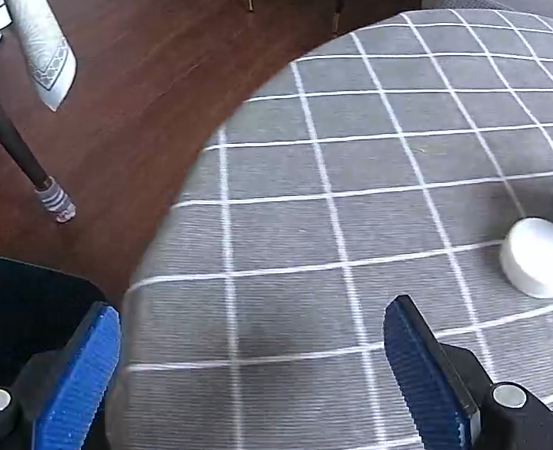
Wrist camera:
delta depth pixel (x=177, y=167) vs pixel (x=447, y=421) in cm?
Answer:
85.6 centimeters
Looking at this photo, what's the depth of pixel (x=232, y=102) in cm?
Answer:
106.7 centimeters
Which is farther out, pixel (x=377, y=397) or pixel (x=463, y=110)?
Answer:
Pixel (x=463, y=110)
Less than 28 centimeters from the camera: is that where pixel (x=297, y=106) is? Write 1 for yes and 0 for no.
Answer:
1
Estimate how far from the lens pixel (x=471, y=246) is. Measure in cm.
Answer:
16.8 centimeters
